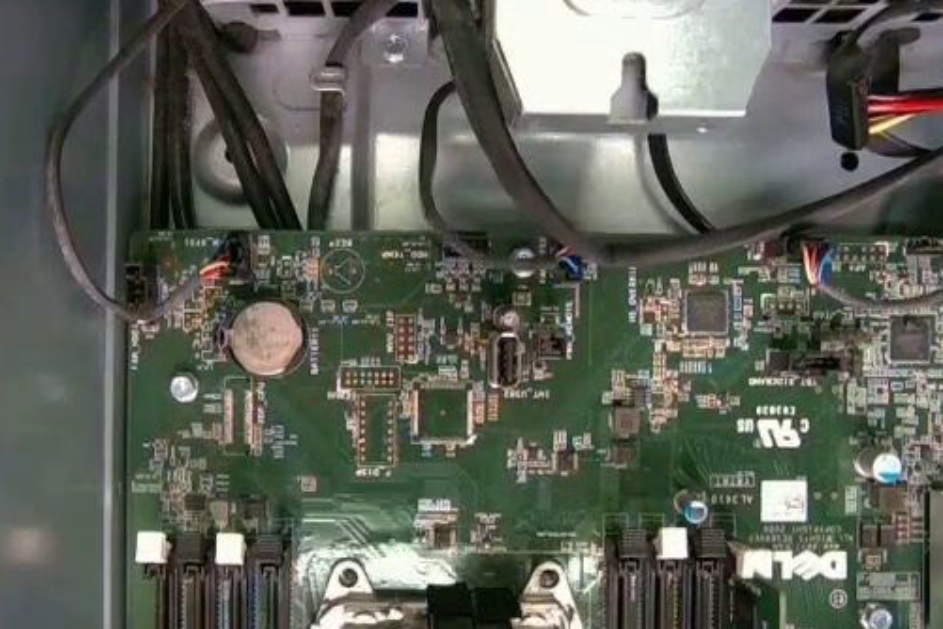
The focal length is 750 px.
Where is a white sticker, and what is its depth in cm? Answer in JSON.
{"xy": [783, 496], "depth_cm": 20.9}
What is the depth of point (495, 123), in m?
0.14
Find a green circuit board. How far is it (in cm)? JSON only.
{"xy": [469, 420], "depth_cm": 20.8}
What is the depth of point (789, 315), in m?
0.21
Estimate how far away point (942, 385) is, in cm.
20.9
